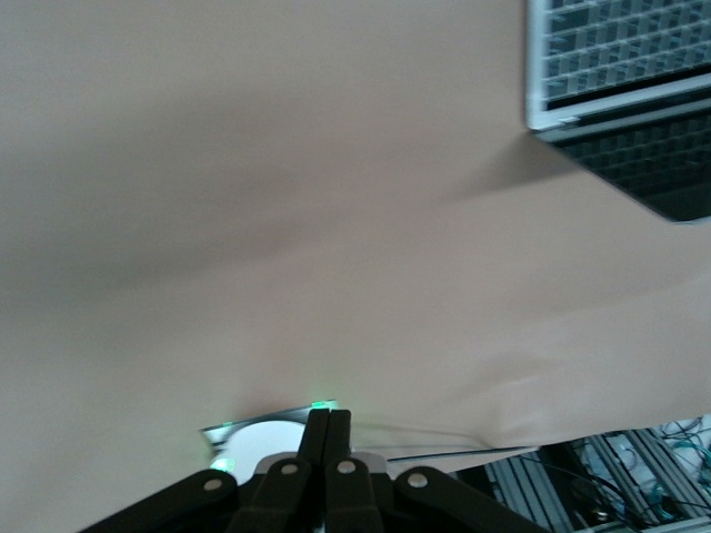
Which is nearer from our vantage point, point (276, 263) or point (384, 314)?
point (276, 263)

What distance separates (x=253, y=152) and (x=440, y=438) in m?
0.531

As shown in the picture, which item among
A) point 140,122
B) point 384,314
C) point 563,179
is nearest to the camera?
point 140,122

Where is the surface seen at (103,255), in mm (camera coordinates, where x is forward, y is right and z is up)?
(444, -265, 16)

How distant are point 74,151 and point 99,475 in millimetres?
506

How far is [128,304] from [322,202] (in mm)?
250

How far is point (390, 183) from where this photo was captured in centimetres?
44.0

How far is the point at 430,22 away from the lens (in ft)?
1.192

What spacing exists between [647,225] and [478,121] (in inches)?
10.40

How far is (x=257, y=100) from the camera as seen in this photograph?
14.98 inches

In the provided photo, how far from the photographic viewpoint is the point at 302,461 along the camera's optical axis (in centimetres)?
12.2

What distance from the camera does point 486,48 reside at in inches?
14.96

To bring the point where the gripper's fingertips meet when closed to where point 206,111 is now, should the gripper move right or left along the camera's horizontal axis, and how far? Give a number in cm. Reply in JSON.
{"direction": "left", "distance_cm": 12.5}

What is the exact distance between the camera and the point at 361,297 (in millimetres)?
514

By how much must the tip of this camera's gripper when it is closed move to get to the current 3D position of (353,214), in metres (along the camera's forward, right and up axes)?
(0.290, 0.005, 0.122)

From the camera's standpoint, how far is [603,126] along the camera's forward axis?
42.9 cm

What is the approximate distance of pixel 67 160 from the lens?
1.272 ft

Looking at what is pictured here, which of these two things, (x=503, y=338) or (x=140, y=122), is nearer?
(x=140, y=122)

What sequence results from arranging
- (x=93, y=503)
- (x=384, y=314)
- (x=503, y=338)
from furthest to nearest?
(x=93, y=503) → (x=503, y=338) → (x=384, y=314)

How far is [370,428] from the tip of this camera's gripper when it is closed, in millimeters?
523

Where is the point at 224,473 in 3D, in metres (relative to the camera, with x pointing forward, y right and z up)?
(0.115, -0.036, -0.055)

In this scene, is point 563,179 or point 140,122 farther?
point 563,179

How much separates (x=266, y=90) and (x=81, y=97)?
0.507 feet

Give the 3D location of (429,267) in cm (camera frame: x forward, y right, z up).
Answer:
(50.3, 8.2, 0.5)

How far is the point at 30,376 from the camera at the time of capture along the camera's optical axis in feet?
1.704

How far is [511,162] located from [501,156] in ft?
0.047

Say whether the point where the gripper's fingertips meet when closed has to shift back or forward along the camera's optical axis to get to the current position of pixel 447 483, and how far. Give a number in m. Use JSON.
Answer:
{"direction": "back", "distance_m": 0.056}
